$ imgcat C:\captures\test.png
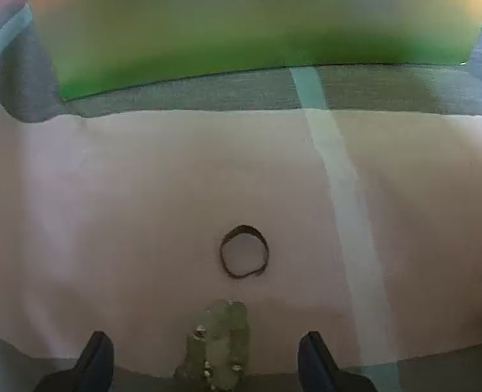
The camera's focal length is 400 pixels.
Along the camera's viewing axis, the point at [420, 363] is 13.0 centimeters out.
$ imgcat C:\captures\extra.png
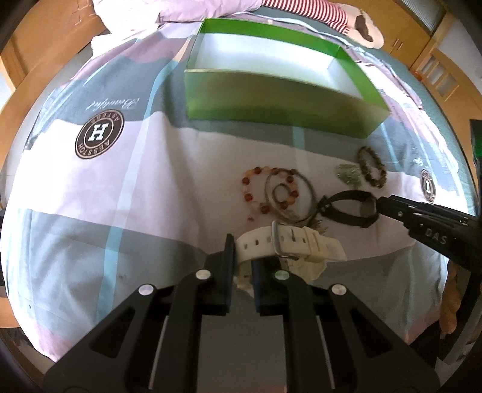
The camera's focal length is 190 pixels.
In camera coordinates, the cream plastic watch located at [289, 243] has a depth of 9.5 centimeters.
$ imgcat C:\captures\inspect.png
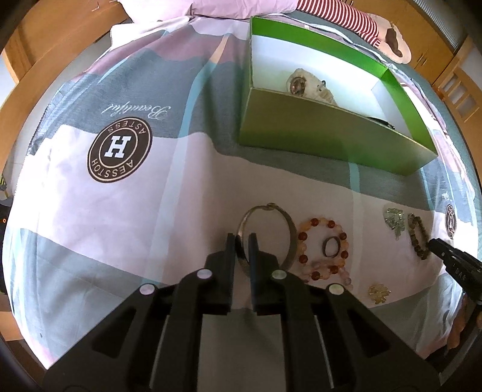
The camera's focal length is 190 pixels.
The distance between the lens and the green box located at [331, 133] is 14.8 centimeters.
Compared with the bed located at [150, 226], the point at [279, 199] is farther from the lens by 2.4 centimeters.
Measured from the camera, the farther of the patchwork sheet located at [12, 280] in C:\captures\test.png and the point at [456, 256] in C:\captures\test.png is the point at [456, 256] in C:\captures\test.png.
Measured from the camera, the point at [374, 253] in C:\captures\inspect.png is 15.8 centimeters away.
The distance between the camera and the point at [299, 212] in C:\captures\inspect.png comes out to 16.3 centimeters.
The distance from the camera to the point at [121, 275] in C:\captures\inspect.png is 12.1 centimeters.
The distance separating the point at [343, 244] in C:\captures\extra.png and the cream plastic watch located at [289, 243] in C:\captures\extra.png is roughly 12.7 centimeters.
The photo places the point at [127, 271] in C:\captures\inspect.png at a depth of 12.4 centimeters.
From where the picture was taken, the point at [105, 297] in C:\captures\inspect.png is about 10.9 centimeters away.
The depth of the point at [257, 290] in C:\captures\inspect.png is 6.8 centimeters.
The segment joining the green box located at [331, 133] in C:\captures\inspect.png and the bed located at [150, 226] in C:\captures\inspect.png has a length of 17.8 centimeters.
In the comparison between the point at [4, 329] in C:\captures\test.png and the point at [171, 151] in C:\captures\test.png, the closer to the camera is the point at [4, 329] in C:\captures\test.png.
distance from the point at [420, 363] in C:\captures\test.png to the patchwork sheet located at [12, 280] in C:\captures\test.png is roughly 16.4 centimeters
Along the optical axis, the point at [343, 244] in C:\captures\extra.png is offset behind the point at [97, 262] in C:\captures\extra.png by 4.8 centimeters.
